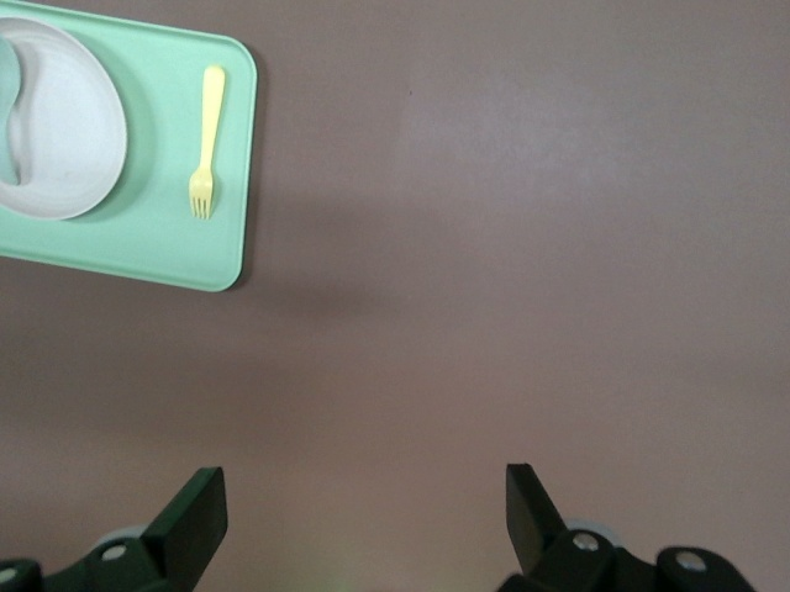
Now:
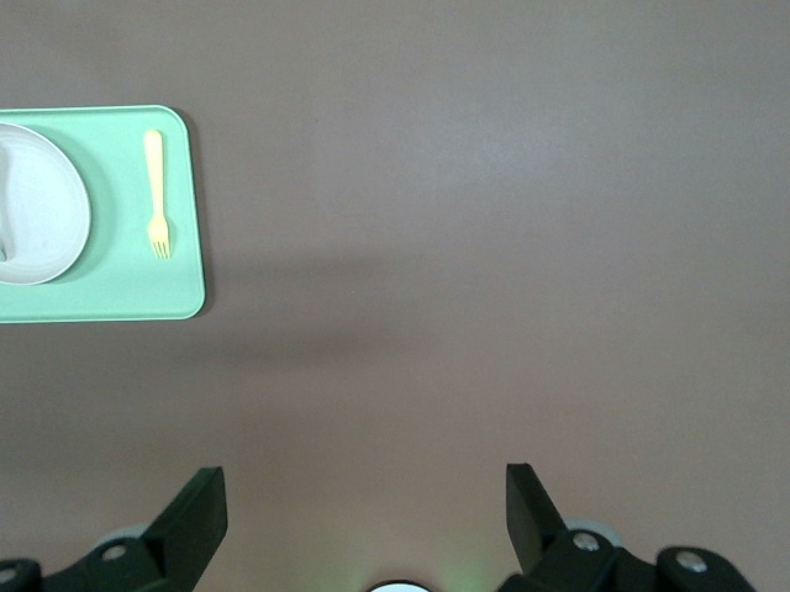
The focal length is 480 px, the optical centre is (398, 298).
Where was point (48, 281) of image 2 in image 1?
[65, 219]
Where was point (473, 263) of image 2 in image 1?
[555, 291]
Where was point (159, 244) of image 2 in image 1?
[200, 201]
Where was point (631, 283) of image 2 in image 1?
[726, 347]
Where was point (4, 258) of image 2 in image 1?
[17, 181]
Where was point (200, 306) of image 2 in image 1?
[234, 279]
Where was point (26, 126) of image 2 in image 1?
[66, 31]
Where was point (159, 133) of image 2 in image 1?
[223, 71]
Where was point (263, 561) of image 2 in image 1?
[250, 562]
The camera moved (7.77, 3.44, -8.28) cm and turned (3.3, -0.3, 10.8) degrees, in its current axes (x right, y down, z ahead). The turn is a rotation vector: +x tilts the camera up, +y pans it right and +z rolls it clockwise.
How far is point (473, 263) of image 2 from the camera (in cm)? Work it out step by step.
Match in image 1: (555, 291)
Lens distortion: small
Without the rotation = (555, 291) rotated by (-3.3, 0.3, -10.8) degrees = (556, 289)
Shift in x = 556 - 473 = 83 px
Pixels from centre = 556 - 398 = 158 px
Depth = (focal length * move right - pixels from centre * move ahead) / shift = (480 * 7.77 - 158 * (-8.28)) / 83 = (3729.6 - (-1308.24)) / 83 = 5037.84 / 83 = 60.7 cm
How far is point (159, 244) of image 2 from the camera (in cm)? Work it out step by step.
Match in image 1: (200, 201)
Lens distortion: small
Without the rotation = (200, 201) rotated by (-3.3, 0.3, -10.8) degrees = (192, 268)
Shift in x = 192 - 159 = 33 px
Pixels from centre = 192 - 398 = -206 px
Depth = (focal length * move right - pixels from centre * move ahead) / shift = (480 * 7.77 - (-206) * (-8.28)) / 33 = (3729.6 - 1705.68) / 33 = 2023.92 / 33 = 61.3 cm
